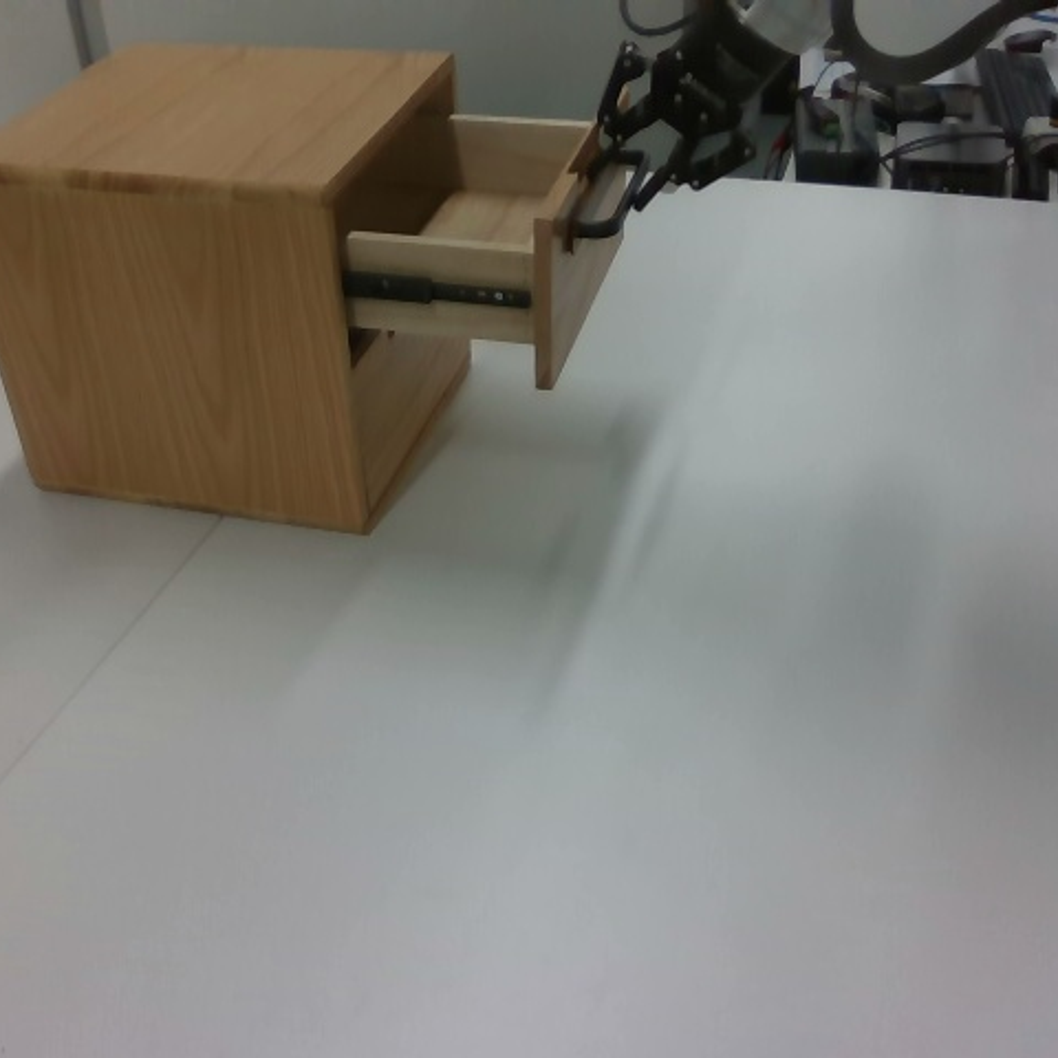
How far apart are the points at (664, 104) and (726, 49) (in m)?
0.07
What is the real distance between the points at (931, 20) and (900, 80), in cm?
4.9
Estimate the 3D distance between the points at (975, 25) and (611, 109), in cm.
30.6
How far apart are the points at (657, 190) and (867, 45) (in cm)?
26.7
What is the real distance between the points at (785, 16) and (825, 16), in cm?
3.0
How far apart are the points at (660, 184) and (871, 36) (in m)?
0.27
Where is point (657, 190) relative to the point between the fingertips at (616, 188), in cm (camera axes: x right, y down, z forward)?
3.3, 0.6, -1.7
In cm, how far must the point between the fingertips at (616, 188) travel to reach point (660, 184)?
4.0
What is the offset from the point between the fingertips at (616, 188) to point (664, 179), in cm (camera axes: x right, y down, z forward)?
3.7, -0.1, -2.4
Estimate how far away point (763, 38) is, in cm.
100.2
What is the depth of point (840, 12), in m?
0.89
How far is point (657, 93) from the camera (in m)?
1.06
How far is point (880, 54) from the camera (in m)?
0.87
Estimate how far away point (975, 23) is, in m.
0.84
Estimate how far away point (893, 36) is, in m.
0.86
